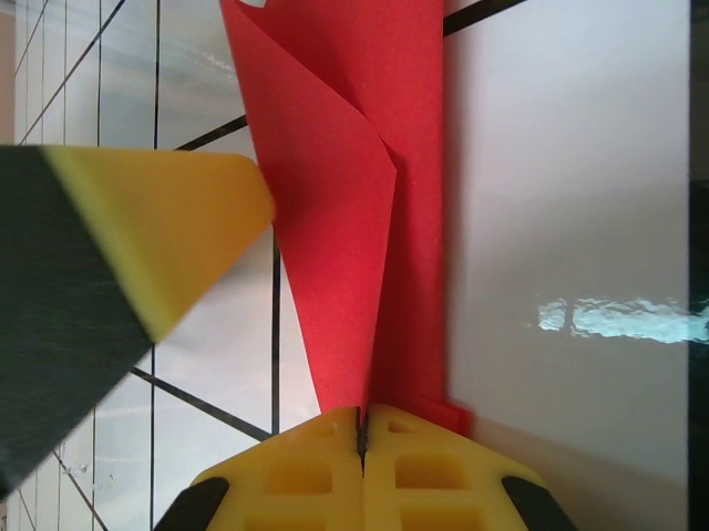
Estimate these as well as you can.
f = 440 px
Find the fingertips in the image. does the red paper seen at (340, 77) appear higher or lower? Higher.
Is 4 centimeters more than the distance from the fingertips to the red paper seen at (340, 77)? No.
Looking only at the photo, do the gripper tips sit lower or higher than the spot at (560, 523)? Higher.
